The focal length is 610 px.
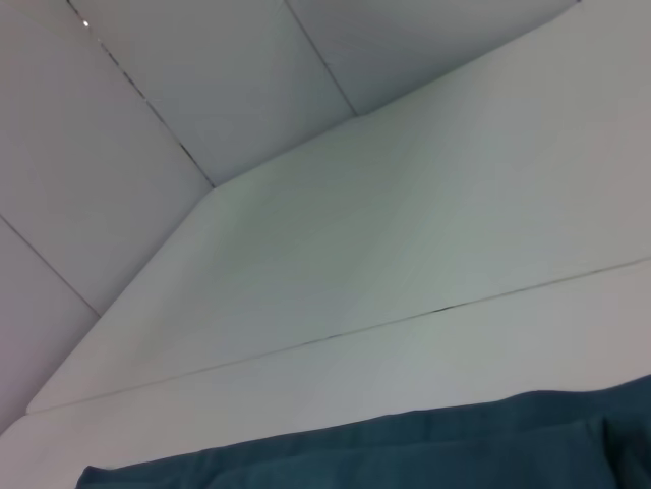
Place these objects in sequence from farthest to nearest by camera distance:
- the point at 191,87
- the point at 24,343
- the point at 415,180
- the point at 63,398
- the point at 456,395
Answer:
the point at 191,87, the point at 24,343, the point at 63,398, the point at 415,180, the point at 456,395

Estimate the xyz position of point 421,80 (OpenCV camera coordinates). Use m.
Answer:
(0.152, -0.280, 1.039)

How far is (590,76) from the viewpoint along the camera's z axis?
67.3 centimetres

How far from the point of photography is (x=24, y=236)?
41.13 inches

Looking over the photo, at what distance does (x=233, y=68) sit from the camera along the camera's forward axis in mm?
1162

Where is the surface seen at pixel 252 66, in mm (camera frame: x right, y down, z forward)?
(-145, -335, 1145)

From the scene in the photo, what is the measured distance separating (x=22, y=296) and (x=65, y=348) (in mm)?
110

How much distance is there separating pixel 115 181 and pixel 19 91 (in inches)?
8.79

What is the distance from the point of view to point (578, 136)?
1.914 ft

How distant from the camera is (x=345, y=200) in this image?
0.812 metres

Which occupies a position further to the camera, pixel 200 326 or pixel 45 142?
pixel 45 142

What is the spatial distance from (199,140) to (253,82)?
0.206 meters

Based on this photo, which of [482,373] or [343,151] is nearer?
[482,373]

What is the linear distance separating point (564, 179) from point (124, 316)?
71.7 cm

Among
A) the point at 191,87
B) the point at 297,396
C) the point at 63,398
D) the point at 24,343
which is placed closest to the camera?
the point at 297,396

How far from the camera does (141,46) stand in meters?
1.204

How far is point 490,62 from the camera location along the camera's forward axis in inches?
36.14

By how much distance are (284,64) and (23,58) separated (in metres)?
0.463

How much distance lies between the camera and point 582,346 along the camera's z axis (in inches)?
14.57

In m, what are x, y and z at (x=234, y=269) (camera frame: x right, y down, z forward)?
(-0.134, 0.030, 0.855)

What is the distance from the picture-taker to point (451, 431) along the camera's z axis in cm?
37.1

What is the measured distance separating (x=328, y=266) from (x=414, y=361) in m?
0.243
